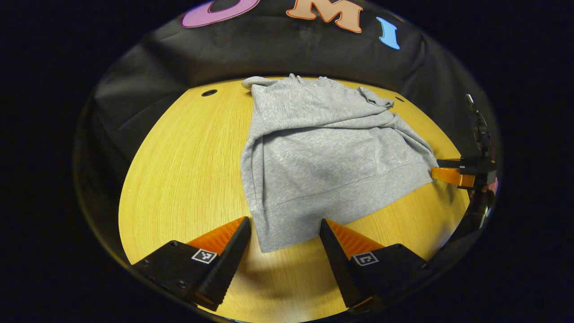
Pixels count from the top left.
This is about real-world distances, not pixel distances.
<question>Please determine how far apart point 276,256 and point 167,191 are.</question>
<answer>Approximately 17.9 cm</answer>
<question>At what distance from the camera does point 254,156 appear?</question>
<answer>Approximately 18.7 cm</answer>
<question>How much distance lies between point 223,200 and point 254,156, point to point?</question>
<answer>Approximately 7.5 cm</answer>
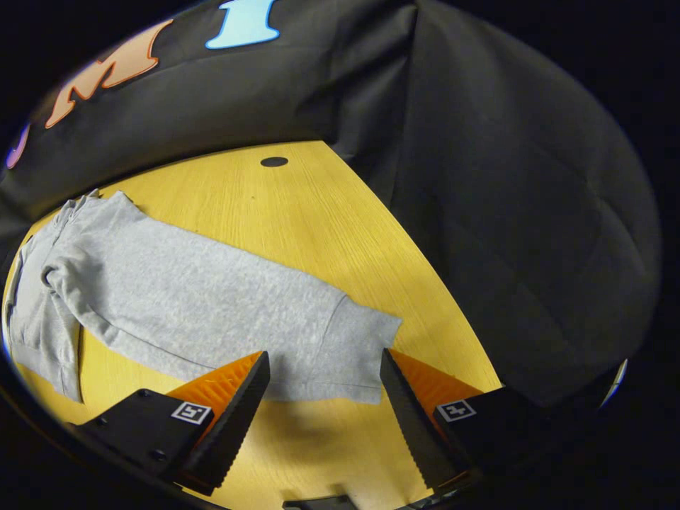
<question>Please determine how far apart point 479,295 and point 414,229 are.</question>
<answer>Approximately 32.1 cm</answer>
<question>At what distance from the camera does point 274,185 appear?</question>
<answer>Approximately 33.8 cm</answer>
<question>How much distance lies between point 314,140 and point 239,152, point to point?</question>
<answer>Approximately 20.7 cm</answer>
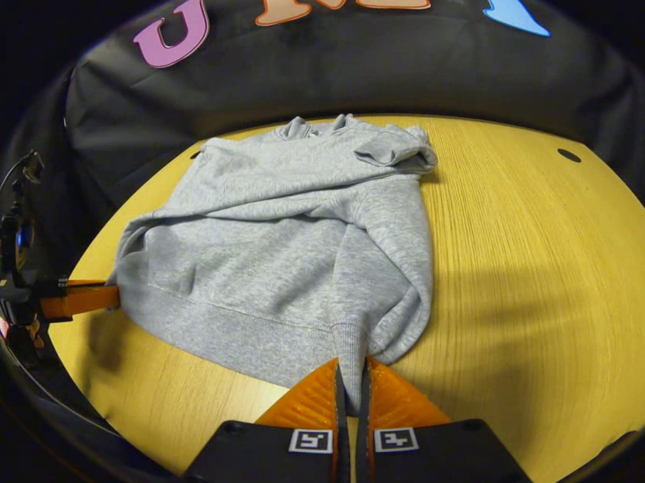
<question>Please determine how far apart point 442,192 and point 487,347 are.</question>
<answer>Approximately 18.1 cm</answer>
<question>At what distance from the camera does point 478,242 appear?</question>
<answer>Approximately 17.9 cm</answer>
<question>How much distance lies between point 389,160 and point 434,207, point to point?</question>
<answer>Approximately 7.4 cm</answer>
